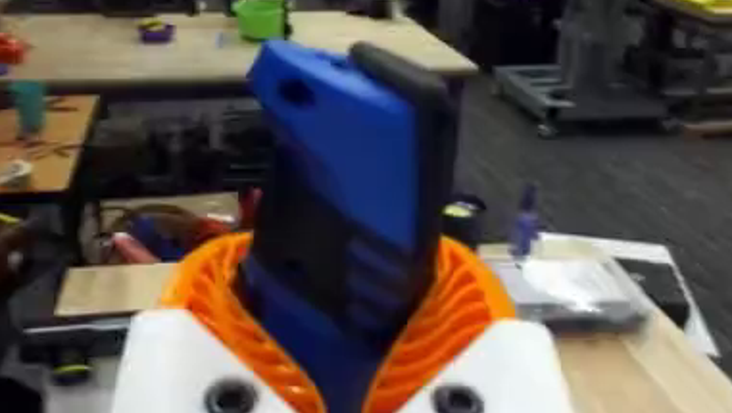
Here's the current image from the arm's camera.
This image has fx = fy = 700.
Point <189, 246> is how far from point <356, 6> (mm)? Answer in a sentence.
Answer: A string stretched from point <356, 6> to point <189, 246> would measure 2215 millimetres.
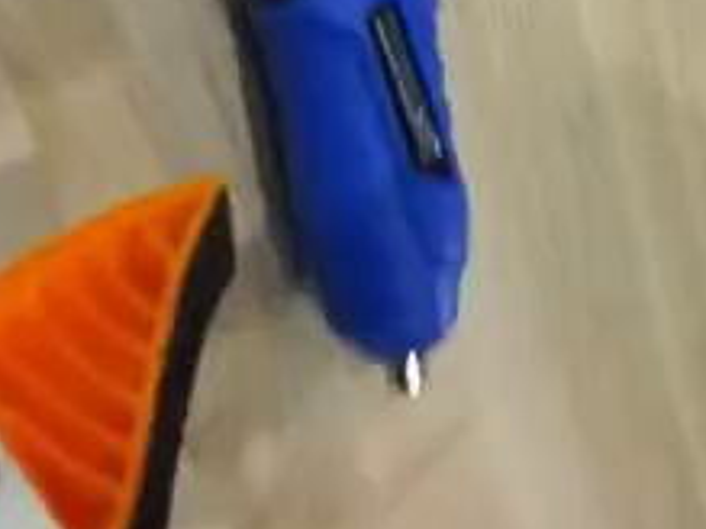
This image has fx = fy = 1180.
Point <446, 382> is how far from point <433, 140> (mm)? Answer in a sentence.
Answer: A string stretched from point <433, 140> to point <446, 382> would measure 83 millimetres.
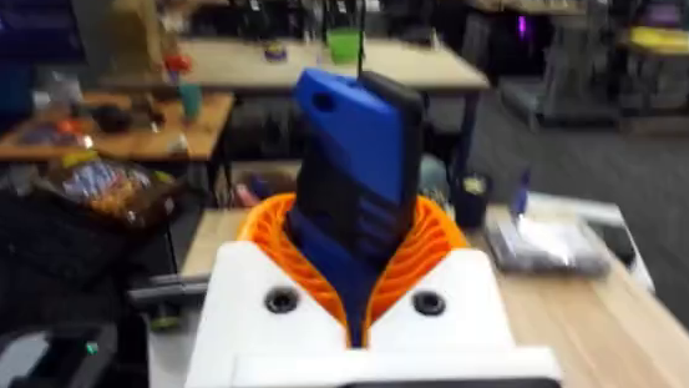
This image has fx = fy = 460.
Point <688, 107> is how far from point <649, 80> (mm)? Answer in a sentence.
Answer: A string stretched from point <649, 80> to point <688, 107> would measure 431 millimetres.
